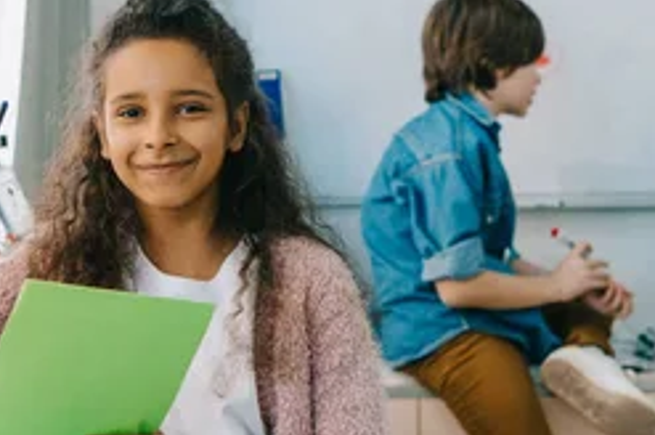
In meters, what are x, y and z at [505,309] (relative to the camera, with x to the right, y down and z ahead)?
(0.32, 0.16, 2.49)

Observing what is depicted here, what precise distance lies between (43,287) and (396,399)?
1571mm

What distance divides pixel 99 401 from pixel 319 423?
0.25 meters

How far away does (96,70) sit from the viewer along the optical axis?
1.40m

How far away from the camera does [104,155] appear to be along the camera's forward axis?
55.8 inches

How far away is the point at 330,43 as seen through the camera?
9.76 feet

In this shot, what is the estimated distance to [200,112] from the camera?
1.34 metres

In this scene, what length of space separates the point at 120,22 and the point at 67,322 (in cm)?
41

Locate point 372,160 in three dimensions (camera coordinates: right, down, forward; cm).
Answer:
(10, -12, 299)

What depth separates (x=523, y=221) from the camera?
3032 mm

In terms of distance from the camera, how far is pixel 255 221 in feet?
4.63

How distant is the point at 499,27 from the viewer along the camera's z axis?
247cm

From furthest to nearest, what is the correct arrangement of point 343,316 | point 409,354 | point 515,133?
point 515,133 → point 409,354 → point 343,316

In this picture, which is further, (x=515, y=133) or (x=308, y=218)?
(x=515, y=133)

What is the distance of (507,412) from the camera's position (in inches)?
96.2

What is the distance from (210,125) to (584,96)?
5.97 ft

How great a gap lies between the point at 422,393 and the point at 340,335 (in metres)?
1.27

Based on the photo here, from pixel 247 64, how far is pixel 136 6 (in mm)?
124

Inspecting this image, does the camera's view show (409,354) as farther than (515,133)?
No

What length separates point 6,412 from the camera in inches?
45.0

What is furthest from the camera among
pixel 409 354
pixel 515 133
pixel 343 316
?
pixel 515 133

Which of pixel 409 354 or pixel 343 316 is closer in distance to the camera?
pixel 343 316

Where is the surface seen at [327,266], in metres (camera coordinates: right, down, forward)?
(0.00, 0.05, 1.36)
